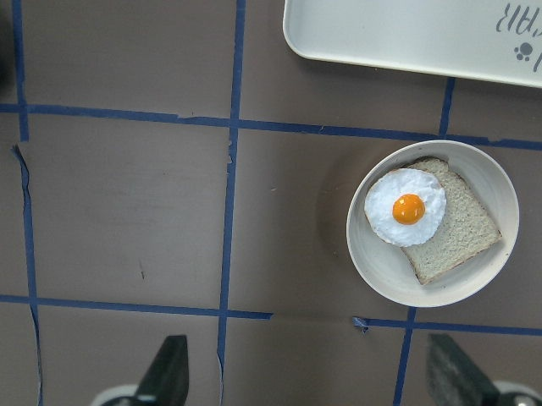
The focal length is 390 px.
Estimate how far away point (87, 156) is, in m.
0.46
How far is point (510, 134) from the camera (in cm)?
45.7
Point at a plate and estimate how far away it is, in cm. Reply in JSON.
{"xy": [381, 262], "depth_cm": 48.2}
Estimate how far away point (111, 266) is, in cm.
48.9
